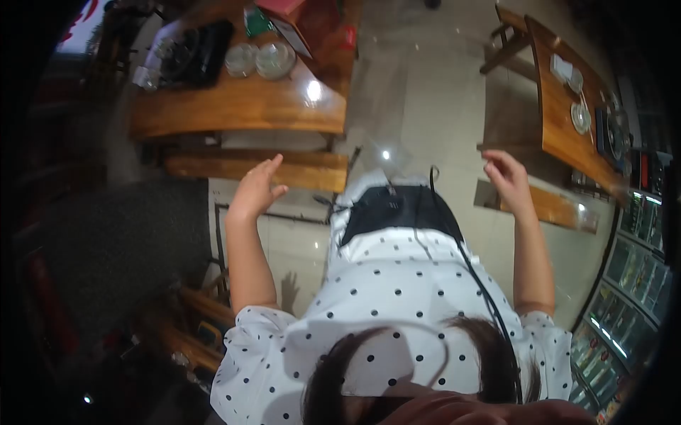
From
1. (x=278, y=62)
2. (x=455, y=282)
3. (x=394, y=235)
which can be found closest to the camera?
(x=455, y=282)

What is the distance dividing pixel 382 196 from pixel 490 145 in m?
1.284

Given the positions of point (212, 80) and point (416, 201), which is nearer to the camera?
point (416, 201)

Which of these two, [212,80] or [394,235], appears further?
[212,80]

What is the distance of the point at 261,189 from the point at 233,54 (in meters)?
0.592

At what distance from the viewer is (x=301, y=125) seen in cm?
61.6

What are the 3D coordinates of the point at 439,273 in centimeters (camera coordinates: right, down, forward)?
(10.3, 6.2, 21.8)

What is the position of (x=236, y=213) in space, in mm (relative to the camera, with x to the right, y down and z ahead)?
(-186, -6, 339)

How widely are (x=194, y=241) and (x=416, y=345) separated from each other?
1866mm

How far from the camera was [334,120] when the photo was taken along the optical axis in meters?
0.597

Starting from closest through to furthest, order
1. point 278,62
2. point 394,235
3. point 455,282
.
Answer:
point 455,282
point 394,235
point 278,62

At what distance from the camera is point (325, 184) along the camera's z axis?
3.164ft

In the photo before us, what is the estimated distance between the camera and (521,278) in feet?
0.958

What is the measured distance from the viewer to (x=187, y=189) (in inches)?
48.65

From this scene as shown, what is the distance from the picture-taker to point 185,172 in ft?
3.424

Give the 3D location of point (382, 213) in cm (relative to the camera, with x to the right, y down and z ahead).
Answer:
(6.4, -0.6, 37.6)

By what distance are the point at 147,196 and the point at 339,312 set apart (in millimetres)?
1555

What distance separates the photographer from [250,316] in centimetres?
29.3

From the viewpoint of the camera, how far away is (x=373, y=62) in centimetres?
117.4

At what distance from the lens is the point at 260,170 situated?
39.2cm

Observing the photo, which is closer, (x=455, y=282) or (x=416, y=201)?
(x=455, y=282)

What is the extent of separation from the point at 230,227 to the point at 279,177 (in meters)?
0.664

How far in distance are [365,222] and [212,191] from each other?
1.598 meters
